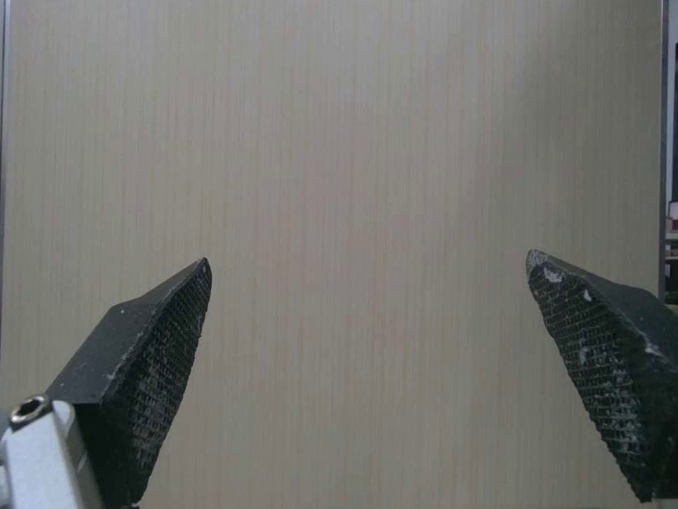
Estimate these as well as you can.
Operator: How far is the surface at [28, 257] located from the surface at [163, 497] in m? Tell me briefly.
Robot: The distance is about 0.433 m.
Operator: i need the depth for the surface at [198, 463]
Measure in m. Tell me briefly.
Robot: About 0.690 m from the camera.
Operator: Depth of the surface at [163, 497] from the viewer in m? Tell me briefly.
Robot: Depth: 0.686 m.
